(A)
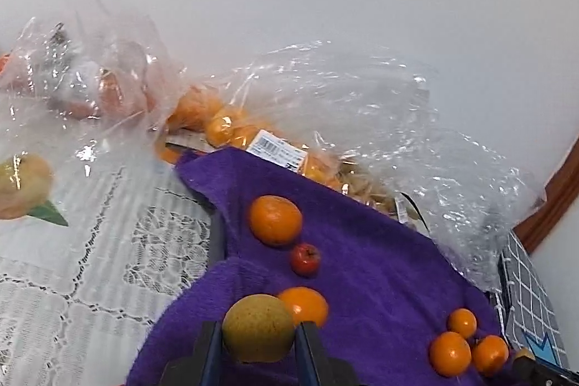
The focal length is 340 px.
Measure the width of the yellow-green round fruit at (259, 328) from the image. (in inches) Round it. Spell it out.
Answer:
One inch
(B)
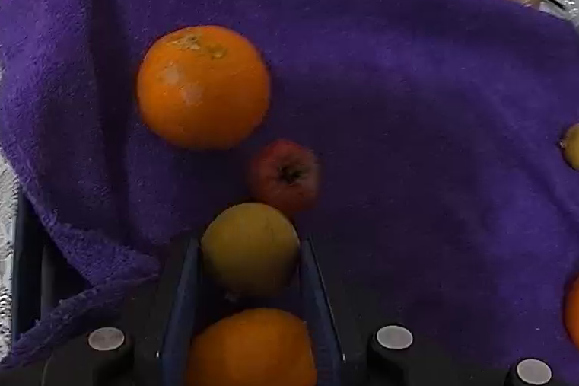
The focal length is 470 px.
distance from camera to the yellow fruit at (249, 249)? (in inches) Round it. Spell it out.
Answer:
Five inches
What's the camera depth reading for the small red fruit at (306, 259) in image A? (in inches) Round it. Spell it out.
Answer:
Ten inches
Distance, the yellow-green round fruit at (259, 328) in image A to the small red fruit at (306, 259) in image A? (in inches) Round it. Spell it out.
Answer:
Five inches
